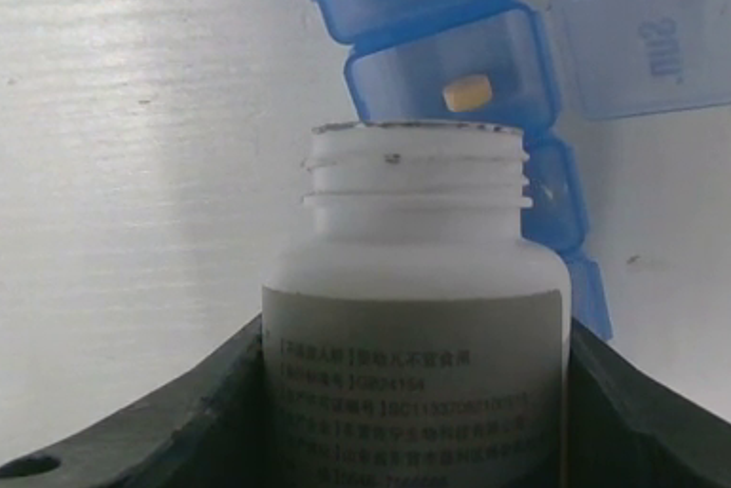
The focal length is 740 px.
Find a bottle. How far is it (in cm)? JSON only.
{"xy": [416, 323], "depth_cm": 10.0}
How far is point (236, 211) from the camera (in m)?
0.177
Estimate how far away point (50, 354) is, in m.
0.192
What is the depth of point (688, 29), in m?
0.131
